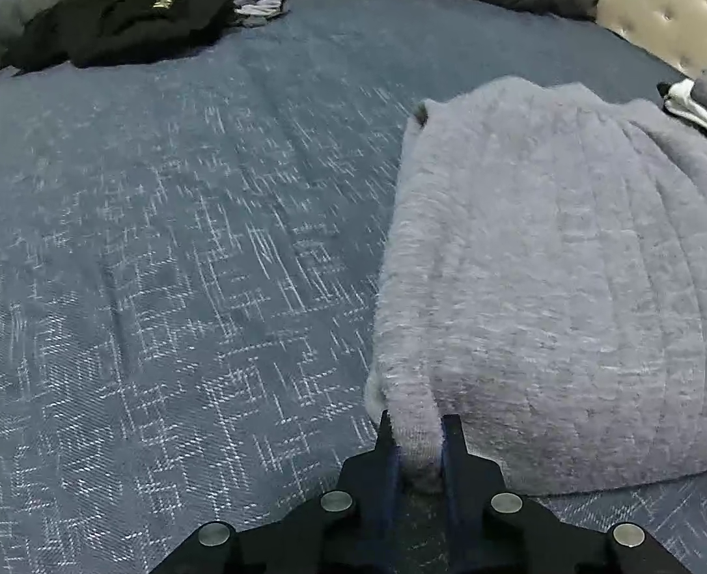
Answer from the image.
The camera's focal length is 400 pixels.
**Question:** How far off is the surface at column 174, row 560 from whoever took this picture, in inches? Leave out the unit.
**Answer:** 2.3

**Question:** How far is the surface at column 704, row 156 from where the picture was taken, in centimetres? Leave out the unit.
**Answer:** 15.2

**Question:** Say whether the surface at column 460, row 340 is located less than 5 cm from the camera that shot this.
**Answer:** no

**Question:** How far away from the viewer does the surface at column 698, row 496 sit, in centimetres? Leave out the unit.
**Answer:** 11.5

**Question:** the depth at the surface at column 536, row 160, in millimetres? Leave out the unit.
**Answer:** 162

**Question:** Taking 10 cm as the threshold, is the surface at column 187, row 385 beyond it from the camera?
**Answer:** yes

